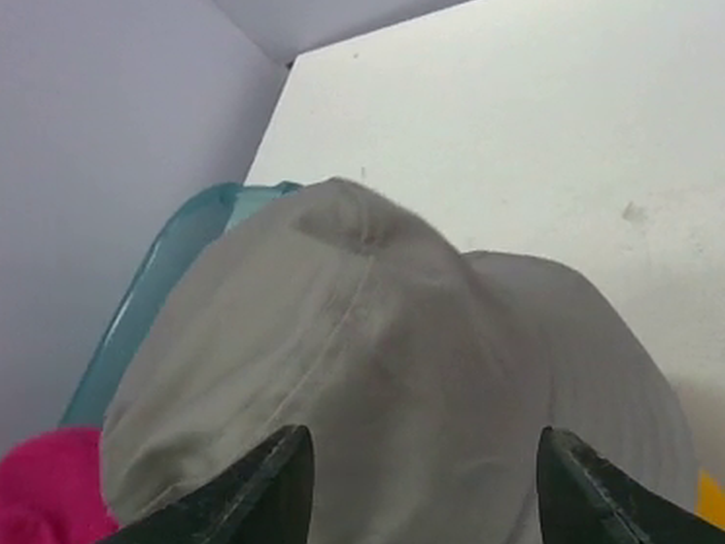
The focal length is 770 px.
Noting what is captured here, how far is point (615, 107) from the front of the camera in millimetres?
563

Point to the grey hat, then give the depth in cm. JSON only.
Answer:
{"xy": [393, 399], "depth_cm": 21.5}

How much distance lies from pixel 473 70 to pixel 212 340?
1.720 feet

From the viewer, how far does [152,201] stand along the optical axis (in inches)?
33.32

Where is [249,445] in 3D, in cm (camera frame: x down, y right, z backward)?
(4.7, -3.1, -20.9)

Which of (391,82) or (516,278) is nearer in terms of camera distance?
(516,278)

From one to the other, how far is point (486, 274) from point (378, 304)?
96 millimetres

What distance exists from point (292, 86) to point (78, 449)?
0.487m

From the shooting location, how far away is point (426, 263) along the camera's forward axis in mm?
244

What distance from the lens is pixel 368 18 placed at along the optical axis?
84.7cm

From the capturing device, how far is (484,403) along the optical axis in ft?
0.783

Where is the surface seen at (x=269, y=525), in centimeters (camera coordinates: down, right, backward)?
(3.6, -1.3, -10.8)

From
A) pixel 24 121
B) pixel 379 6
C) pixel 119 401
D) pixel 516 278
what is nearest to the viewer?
pixel 119 401

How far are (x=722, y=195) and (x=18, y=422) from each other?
642mm

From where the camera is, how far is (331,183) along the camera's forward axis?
10.74 inches

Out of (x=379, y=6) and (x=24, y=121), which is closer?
(x=24, y=121)

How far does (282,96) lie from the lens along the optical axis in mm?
916

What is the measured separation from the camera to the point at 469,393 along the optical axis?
0.763 ft
